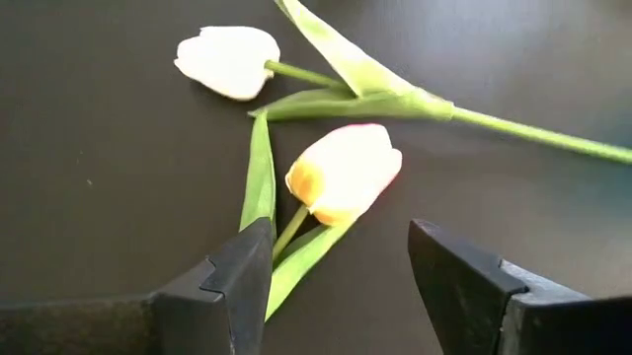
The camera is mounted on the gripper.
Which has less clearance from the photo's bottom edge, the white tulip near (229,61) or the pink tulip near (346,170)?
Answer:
The pink tulip.
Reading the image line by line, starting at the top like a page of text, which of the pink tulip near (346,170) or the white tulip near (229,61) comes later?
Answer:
The pink tulip.
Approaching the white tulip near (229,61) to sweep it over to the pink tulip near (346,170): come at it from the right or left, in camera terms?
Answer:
Left.
